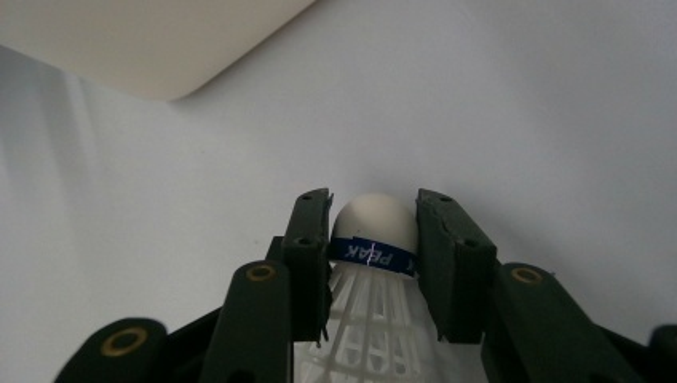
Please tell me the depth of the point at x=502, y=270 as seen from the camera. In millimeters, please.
~66mm
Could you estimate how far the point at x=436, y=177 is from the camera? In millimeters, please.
~124mm
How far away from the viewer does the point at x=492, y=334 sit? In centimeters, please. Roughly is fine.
~6cm
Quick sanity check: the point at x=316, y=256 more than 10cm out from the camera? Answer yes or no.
No
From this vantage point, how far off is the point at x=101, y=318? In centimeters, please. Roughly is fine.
~17cm
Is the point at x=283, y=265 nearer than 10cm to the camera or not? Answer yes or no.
Yes
